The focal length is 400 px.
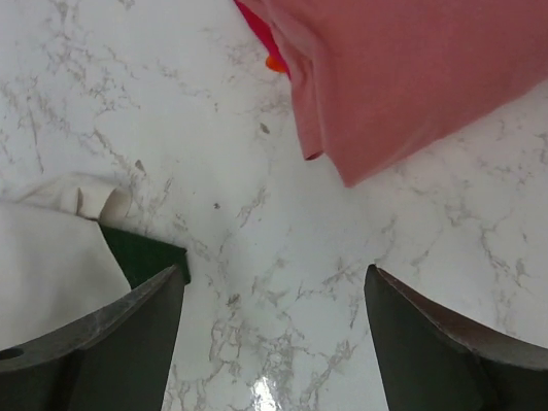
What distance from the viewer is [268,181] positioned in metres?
0.347

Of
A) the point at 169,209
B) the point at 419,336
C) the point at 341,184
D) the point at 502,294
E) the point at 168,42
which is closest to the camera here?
the point at 419,336

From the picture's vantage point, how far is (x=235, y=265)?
13.32 inches

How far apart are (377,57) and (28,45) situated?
43.6 cm

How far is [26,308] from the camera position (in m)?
0.338

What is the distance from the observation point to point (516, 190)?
28.9 centimetres

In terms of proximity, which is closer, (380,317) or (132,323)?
(132,323)

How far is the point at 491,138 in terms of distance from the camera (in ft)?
0.992

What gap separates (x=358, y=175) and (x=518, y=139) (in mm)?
139

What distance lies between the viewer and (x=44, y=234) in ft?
1.173

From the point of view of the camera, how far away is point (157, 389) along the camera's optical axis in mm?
116

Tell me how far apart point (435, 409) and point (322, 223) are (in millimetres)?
244

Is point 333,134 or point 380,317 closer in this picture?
point 380,317

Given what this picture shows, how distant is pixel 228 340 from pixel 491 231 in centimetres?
21.9

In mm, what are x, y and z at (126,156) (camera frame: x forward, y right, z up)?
(398, -145, 48)

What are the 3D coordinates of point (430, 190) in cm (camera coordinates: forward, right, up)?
(30.6, 11.9, 1.2)

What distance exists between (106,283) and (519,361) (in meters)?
0.343

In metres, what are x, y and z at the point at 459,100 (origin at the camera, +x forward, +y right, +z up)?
(0.233, 0.107, 0.061)

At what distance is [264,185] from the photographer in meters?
0.347

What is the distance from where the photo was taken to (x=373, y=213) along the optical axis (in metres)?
0.315

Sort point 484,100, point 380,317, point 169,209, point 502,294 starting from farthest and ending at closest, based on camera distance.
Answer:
point 169,209
point 502,294
point 484,100
point 380,317

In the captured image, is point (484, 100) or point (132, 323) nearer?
point (132, 323)

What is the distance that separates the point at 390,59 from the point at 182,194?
8.46 inches
